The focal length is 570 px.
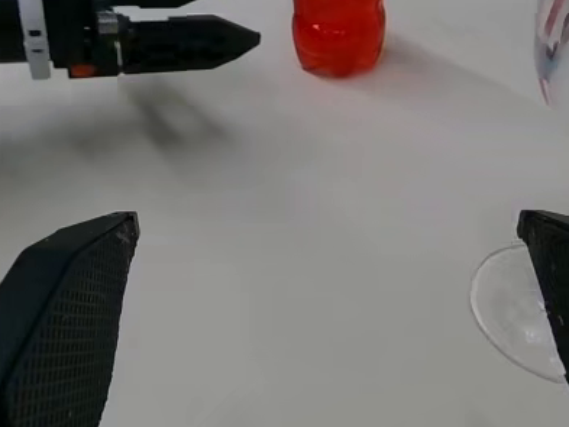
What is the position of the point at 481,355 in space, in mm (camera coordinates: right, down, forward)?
(74, 53, 219)

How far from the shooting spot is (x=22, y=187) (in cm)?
30.4

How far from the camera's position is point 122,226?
0.10 m

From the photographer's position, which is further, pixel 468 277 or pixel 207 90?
pixel 207 90

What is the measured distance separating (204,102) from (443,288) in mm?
191

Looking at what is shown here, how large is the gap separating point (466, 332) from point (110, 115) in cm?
24.2

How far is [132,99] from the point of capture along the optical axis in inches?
14.14

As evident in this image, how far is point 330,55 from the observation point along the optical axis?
0.35m

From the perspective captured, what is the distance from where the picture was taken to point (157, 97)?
36.0cm

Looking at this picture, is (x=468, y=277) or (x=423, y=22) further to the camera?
(x=423, y=22)

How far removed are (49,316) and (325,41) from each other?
12.25 inches

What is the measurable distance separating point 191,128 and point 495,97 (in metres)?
0.18

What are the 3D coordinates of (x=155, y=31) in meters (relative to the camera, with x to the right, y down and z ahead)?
(-0.064, -0.091, 0.278)

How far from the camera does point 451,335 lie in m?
0.23

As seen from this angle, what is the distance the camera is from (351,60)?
357 mm

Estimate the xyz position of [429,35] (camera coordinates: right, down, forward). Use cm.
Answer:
(10.4, -12.8, 40.2)

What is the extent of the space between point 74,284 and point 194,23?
9.29 inches

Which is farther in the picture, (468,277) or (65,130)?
(65,130)

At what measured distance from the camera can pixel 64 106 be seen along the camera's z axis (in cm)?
35.7

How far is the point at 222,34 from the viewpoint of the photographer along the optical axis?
0.29 metres

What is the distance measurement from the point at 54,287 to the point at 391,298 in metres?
0.19
